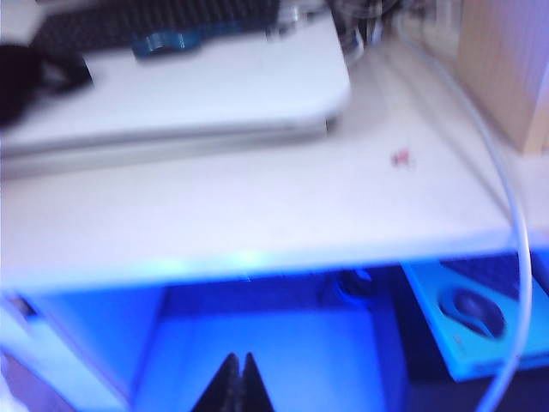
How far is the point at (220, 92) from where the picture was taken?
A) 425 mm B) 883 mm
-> A)
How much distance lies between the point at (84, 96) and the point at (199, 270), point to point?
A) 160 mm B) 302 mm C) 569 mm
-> B)
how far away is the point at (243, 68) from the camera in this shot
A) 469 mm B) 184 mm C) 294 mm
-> A)
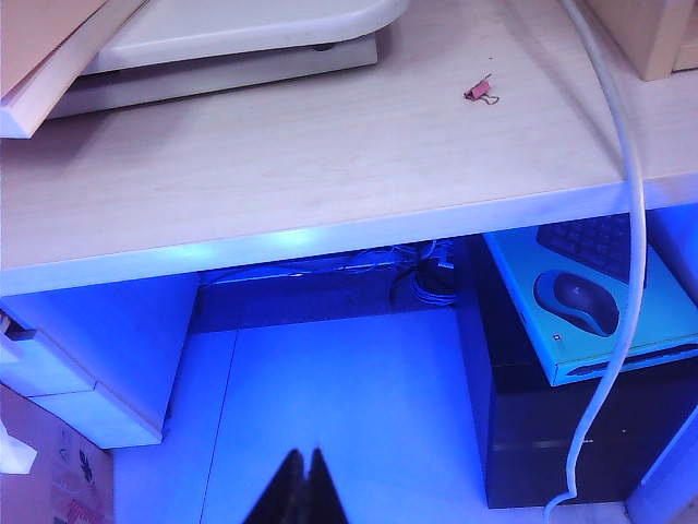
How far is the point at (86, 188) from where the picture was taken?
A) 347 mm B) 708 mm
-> A)
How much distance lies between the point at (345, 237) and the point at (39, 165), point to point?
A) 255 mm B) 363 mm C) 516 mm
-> A)
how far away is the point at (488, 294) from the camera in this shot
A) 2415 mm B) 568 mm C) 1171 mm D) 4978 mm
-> B)
